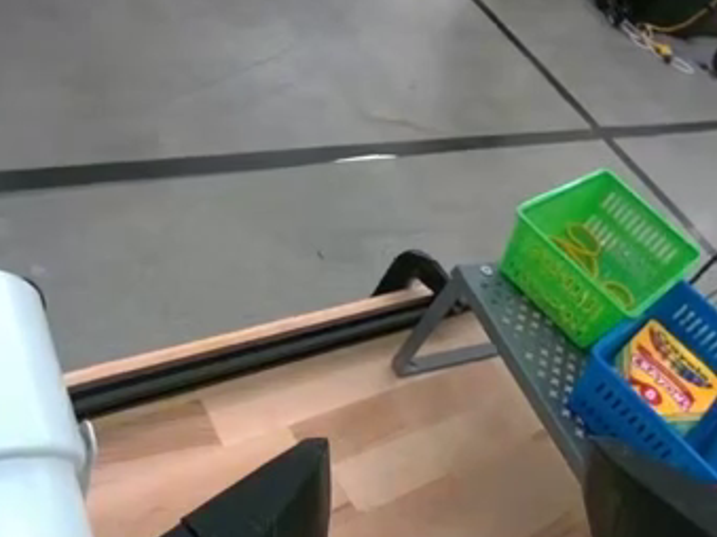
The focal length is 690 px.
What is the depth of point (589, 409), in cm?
45.6
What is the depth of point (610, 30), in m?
4.088
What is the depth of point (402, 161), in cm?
239.4
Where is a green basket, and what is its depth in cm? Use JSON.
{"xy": [618, 250], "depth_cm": 58.2}
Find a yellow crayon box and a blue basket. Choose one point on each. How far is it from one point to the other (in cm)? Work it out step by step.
Yellow crayon box: pixel (665, 371), depth ≈ 48.0 cm
Blue basket: pixel (618, 417), depth ≈ 43.9 cm
Difference across the image ≈ 5.4 cm
Depth difference = 48.0 - 43.9 = 4.1 cm
Total distance = sqrt(difference across the image^2 + depth difference^2) = sqrt(5.4^2 + 4.1^2) = 6.8 cm
